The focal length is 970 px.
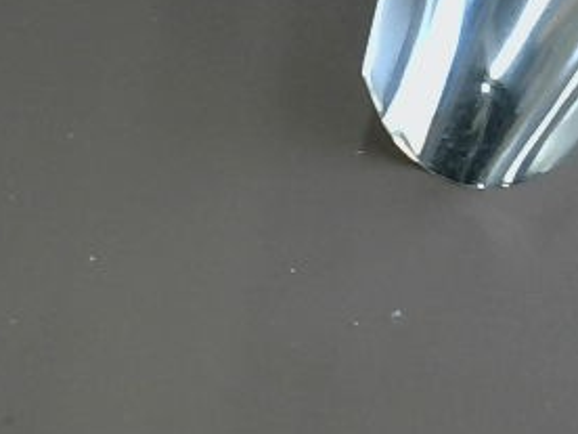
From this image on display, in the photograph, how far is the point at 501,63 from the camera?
0.300m

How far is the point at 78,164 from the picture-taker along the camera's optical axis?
332 mm

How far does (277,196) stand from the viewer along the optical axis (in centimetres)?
31.9

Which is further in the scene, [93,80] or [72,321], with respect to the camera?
[93,80]

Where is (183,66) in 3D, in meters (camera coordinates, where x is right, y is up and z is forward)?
(-0.036, 0.051, 0.335)

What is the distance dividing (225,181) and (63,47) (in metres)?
0.077

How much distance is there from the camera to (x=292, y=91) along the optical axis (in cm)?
32.7

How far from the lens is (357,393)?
0.981 feet

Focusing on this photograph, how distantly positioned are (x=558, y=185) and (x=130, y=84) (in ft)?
0.482

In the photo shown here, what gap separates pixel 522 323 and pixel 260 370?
8.3cm

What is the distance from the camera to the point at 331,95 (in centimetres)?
32.5

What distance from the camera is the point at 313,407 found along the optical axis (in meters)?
0.300

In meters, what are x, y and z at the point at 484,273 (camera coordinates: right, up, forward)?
(0.062, -0.018, 0.303)

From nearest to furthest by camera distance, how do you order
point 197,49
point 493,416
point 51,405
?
1. point 493,416
2. point 51,405
3. point 197,49

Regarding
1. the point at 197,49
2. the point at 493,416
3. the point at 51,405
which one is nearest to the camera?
the point at 493,416

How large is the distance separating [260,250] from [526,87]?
3.88 inches

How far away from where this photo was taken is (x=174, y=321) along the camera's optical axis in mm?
313

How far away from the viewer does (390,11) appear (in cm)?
30.0

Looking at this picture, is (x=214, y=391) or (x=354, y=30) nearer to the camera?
(x=214, y=391)

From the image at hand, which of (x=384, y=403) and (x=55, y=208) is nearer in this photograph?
(x=384, y=403)

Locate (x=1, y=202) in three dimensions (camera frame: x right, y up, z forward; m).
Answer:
(-0.097, 0.005, 0.332)

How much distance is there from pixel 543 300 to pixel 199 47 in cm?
14.3

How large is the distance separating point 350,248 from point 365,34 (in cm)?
7.4
